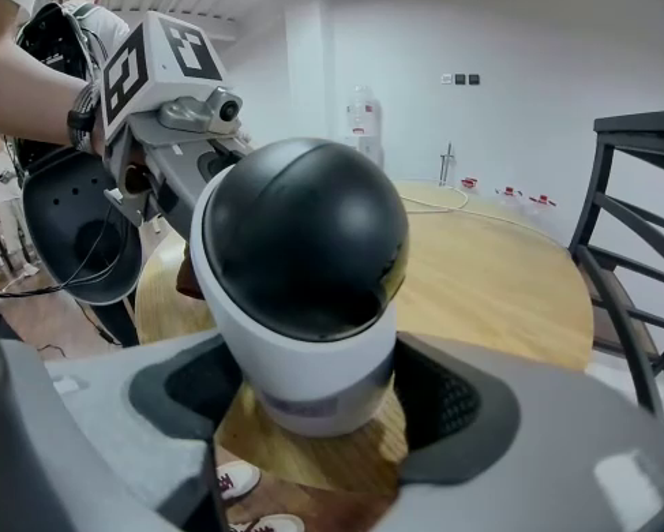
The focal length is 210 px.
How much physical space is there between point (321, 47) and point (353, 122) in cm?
82.6

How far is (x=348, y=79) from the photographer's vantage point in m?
1.445

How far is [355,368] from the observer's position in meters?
0.065

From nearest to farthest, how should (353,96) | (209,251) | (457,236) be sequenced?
1. (209,251)
2. (457,236)
3. (353,96)

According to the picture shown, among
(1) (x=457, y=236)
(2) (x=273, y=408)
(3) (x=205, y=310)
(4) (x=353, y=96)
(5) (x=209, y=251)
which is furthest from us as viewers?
(4) (x=353, y=96)

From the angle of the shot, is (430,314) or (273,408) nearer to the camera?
(273,408)

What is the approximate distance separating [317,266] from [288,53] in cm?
259.4

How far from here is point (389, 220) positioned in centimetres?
5.2

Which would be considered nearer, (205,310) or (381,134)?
(205,310)

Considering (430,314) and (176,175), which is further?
(430,314)

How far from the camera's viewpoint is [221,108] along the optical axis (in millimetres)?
104

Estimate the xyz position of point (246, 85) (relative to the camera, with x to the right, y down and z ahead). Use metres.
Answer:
(-1.163, -2.457, 2.013)

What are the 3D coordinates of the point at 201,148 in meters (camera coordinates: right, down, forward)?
(-0.084, -0.074, 0.102)

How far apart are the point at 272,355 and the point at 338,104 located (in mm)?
2245

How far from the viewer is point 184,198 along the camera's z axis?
8.9 centimetres

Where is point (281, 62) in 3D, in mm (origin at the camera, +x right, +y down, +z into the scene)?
(-539, -2288, 1597)

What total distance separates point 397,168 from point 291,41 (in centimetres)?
173.8

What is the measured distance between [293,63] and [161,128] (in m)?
2.416

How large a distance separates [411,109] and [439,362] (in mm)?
1955

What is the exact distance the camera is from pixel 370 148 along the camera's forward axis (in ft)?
5.317

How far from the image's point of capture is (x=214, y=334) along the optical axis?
2.81 inches

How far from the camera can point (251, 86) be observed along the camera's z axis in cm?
198.3

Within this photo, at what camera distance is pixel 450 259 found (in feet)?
0.616
